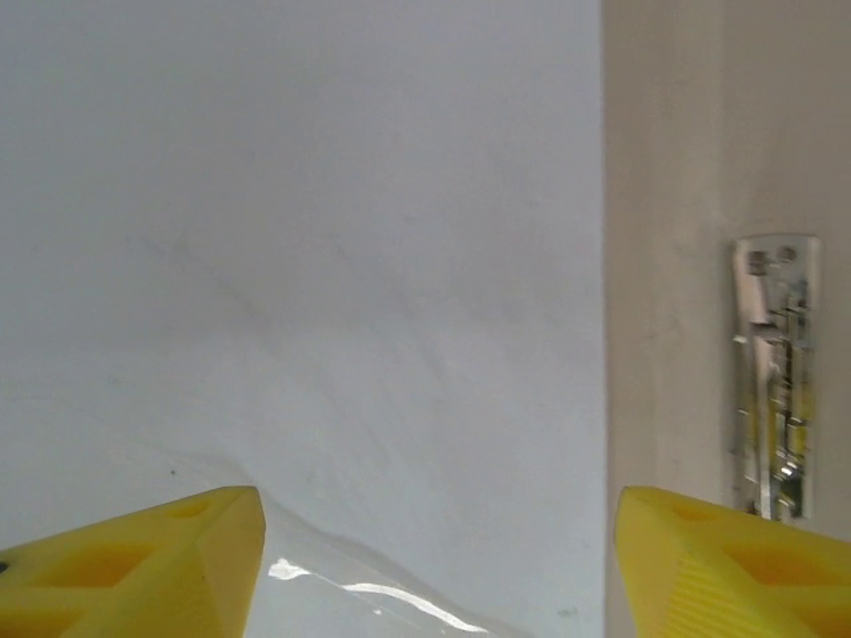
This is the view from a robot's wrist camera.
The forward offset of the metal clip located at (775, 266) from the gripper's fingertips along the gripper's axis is 103 mm.
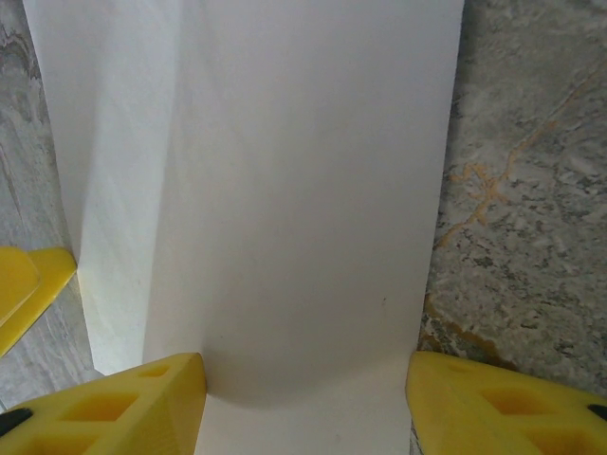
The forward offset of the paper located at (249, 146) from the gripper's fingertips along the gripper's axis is 40 mm.
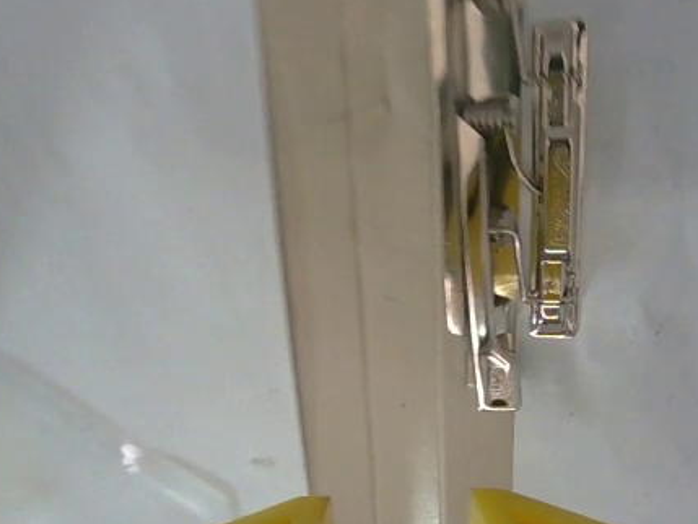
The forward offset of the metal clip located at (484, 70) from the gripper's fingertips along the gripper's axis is 76 mm.
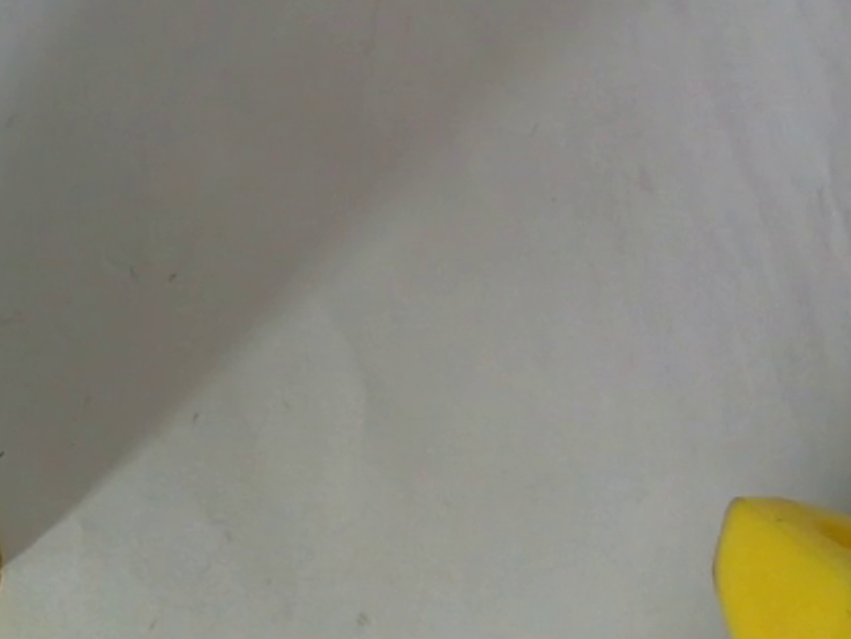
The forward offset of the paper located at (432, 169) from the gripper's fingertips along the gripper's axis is 37 mm.
